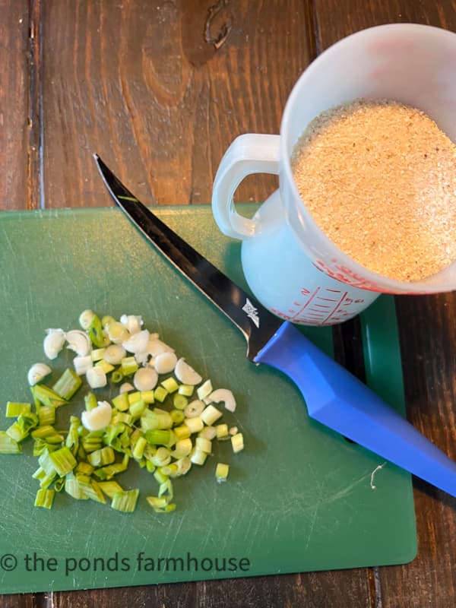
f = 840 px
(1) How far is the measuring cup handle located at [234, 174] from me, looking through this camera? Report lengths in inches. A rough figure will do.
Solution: 17
